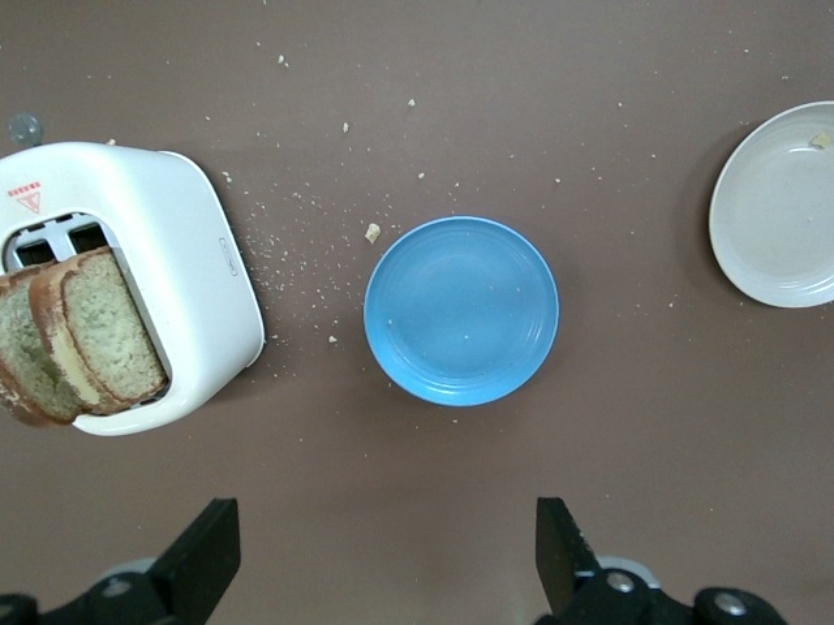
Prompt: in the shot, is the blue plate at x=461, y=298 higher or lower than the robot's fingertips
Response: higher

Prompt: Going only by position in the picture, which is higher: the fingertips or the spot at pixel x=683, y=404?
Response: the spot at pixel x=683, y=404

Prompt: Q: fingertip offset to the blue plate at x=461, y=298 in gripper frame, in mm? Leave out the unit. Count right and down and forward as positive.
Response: 52, -50, 370

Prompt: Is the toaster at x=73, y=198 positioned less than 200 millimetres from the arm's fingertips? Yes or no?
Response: no

